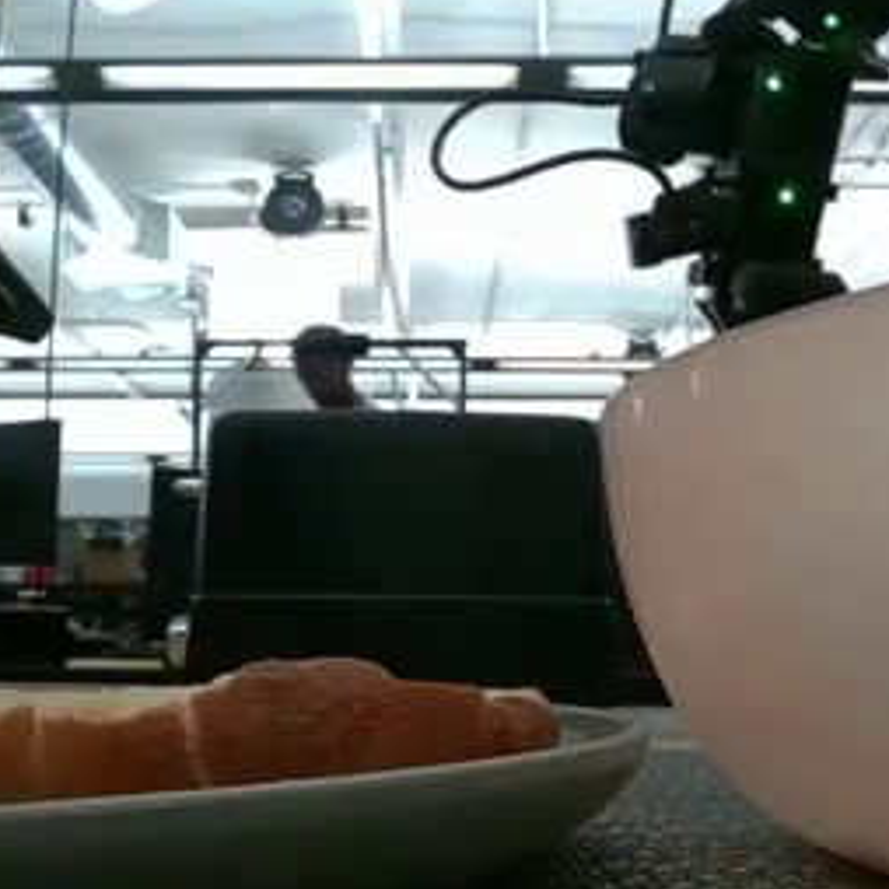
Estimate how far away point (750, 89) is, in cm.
64.5
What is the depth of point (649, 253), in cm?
65.6
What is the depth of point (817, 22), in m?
0.634
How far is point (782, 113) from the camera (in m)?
0.630
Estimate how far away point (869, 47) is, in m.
0.620
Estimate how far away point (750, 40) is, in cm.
65.4
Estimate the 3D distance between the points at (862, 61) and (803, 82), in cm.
3.2
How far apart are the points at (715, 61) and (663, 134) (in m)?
0.051
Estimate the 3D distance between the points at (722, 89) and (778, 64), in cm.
4.4
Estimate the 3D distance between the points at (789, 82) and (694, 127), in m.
0.065
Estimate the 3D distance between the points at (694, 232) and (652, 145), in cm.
11.2
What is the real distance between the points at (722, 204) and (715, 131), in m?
0.066
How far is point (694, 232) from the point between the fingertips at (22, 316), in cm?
42.6
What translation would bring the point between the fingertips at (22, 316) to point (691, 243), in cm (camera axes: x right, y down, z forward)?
26.9, -10.3, 33.5
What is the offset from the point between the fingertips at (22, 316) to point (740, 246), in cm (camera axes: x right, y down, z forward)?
29.5, -9.9, 32.8
